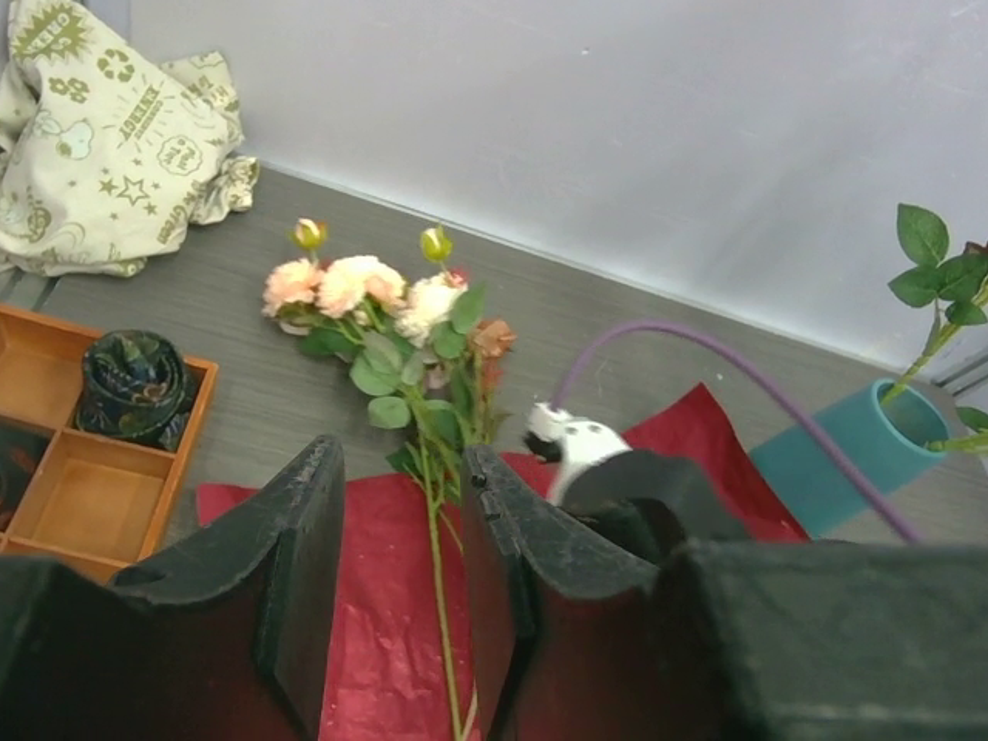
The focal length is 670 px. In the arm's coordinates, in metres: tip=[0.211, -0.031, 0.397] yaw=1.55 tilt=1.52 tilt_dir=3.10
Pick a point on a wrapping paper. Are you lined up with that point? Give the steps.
Wrapping paper: at (385, 687)
Where the gripper would land, going straight down: (230, 727)
Gap right in the image: about 0.106 m
Gap up in the image: about 0.031 m
Image right, in the arm's axes = (cos(yaw), sin(yaw)) = (cos(1.55), sin(1.55)) = (0.021, 1.000)
Image up, in the arm's axes = (-sin(yaw), cos(yaw)) = (-1.000, 0.021)
Move = gap right * image right + gap up * image up = 0.106 * (0.021, 1.000) + 0.031 * (-1.000, 0.021) = (-0.029, 0.107) m
New position = tip + move = (0.211, -0.031) + (-0.029, 0.107) = (0.182, 0.076) m
Length of the move = sqrt((-0.029)^2 + 0.107^2) = 0.111 m
Lined up (within 0.02 m)? 0.111 >= 0.02, so no
